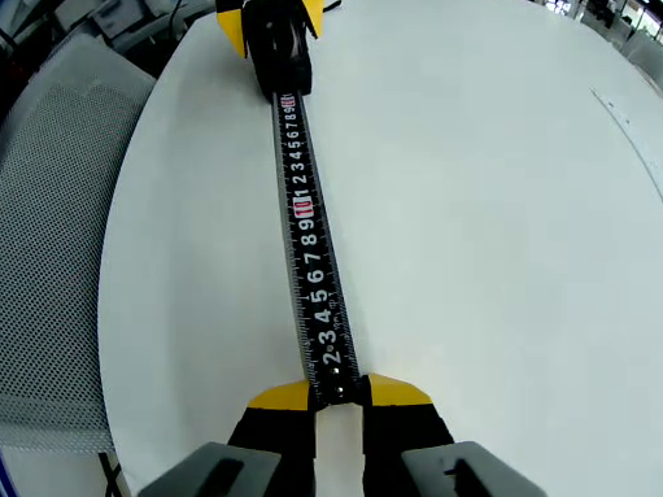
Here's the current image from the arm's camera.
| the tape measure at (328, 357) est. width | 2.3cm |
